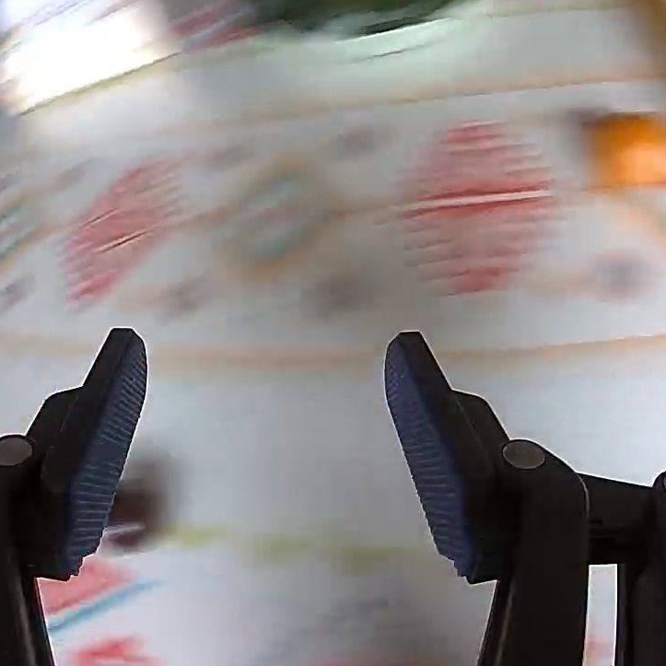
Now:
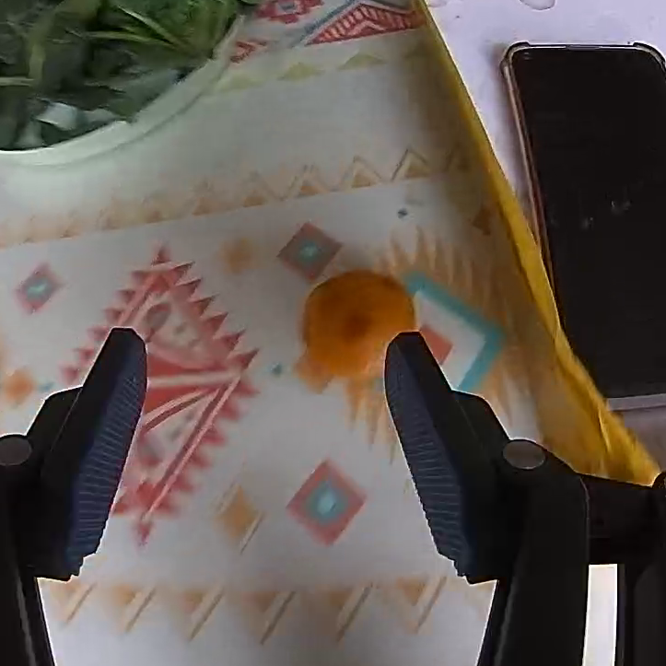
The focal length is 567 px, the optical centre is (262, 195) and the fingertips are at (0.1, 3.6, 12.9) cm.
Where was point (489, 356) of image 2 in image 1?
out of view
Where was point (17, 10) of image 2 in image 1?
out of view
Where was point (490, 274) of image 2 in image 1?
out of view
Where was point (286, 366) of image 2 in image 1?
[588, 187]
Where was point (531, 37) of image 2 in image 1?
out of view
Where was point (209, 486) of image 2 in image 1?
[541, 266]
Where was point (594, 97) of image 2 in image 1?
out of view
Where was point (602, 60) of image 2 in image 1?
out of view
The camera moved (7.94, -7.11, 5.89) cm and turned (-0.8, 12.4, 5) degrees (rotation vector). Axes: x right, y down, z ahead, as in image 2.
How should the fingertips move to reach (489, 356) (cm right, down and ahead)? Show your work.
In image 1: out of view, so can't triangulate
Estimated depth ≈ 16.1 cm
Right of the camera ≈ 7.1 cm
Down from the camera ≈ 5.0 cm
From the fingertips = (right, down, depth) − fingertips = (7.1, 5.0, 16.1) − (0.1, 3.6, 12.9) = (7.0, 1.4, 3.2) cm
Is that point where the fingertips would close? no
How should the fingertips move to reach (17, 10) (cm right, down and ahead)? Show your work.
In image 1: out of view, so can't triangulate
Estimated depth ≈ 25.9 cm
Right of the camera ≈ -12.5 cm
Down from the camera ≈ -9.4 cm
From the fingertips = (right, down, depth) − fingertips = (-12.5, -9.4, 25.9) − (0.1, 3.6, 12.9) = (-12.6, -13.0, 13.0) cm
Is that point where the fingertips would close? no
